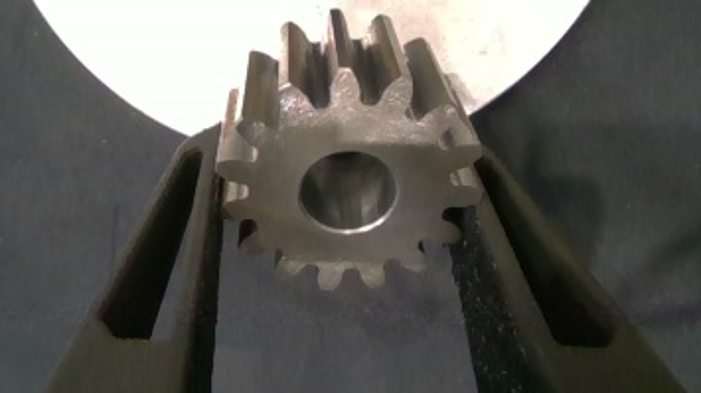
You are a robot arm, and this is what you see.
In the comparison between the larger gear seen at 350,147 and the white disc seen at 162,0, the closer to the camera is the larger gear.
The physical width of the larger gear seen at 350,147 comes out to 4.0cm.
